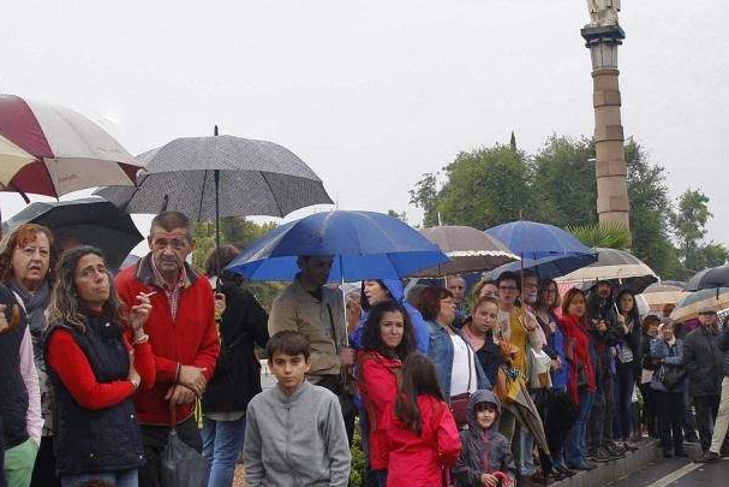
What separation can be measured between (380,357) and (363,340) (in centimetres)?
26

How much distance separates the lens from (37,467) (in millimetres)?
5997

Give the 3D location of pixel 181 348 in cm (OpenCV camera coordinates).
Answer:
(-95, 55, 670)

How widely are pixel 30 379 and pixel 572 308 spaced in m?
8.27

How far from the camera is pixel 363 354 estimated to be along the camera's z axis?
25.1 feet

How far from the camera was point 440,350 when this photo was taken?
9.10 metres

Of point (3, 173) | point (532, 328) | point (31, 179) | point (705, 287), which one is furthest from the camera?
point (705, 287)

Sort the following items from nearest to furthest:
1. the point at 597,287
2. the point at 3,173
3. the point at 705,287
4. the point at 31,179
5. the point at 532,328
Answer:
1. the point at 3,173
2. the point at 31,179
3. the point at 532,328
4. the point at 597,287
5. the point at 705,287

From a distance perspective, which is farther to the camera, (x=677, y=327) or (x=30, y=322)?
(x=677, y=327)

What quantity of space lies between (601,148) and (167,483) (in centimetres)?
2786

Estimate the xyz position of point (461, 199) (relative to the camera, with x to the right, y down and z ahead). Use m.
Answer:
(5.95, -2.70, 78.60)

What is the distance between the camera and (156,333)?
6670 mm

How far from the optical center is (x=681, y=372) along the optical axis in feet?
48.5

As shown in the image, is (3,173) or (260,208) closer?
(3,173)

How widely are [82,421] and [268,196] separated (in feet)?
12.2

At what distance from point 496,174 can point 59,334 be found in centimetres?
7247

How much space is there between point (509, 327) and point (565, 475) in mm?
1824

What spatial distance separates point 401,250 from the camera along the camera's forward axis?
829cm

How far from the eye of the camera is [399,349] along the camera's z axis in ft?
24.9

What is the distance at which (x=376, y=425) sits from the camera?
7404 mm

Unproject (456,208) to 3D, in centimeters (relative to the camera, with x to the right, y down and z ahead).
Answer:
(571, -213, 7932)

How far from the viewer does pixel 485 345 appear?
34.2 feet

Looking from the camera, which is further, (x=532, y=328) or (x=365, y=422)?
(x=532, y=328)
